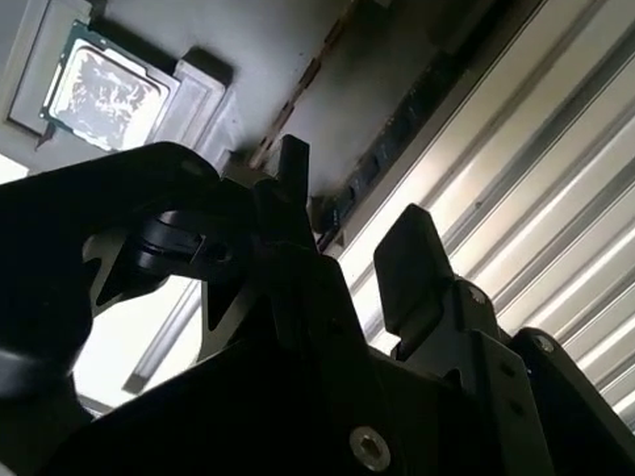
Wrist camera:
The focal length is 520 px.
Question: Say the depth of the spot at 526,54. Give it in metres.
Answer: Roughly 0.180 m from the viewpoint.

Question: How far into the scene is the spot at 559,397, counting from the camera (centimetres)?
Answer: The spot at 559,397 sits about 9.8 cm away.

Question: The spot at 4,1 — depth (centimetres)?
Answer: 16.8 cm, roughly.

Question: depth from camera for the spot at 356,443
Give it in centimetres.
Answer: 6.3 cm.

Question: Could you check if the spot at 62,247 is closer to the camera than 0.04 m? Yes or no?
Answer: No

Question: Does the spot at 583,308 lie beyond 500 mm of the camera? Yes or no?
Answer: No

